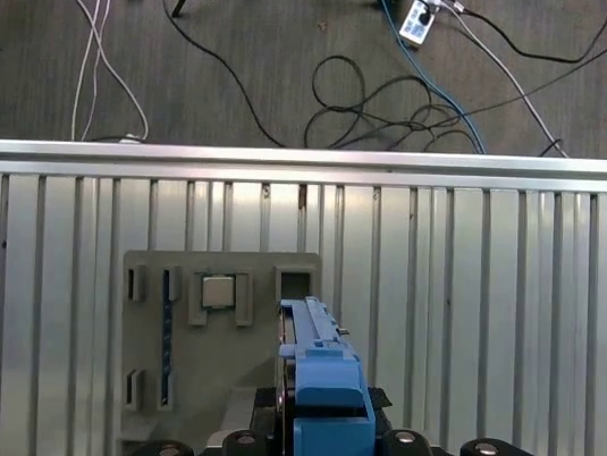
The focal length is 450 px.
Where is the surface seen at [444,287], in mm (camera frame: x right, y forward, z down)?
(152, 491, 65)

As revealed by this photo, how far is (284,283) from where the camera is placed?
45.9cm

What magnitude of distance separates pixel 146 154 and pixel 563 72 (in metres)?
1.40

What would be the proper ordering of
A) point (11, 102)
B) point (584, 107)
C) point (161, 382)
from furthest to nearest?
1. point (584, 107)
2. point (11, 102)
3. point (161, 382)

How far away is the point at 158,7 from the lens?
1.34 meters

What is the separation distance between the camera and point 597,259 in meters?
0.50

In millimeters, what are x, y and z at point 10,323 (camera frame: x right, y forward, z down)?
(-313, 464, 102)

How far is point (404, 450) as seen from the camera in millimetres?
109

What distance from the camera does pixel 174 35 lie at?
1.34m

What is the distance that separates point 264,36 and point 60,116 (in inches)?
25.82

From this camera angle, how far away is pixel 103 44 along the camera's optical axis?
4.367 feet

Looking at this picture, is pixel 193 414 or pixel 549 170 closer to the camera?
pixel 193 414

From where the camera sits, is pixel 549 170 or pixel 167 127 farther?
pixel 167 127

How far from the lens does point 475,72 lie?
1.38 metres

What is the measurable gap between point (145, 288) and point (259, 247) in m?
0.13

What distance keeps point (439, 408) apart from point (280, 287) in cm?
22.1

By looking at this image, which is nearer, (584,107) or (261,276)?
(261,276)

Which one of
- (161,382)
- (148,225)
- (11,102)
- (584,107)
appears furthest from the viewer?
(584,107)

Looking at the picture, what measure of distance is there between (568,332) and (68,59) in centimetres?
143.7

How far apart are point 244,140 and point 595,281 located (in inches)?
40.52

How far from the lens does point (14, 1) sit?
52.17 inches

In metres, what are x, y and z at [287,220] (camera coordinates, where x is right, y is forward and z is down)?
(-0.017, 0.484, -0.008)

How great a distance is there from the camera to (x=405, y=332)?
48.7 centimetres
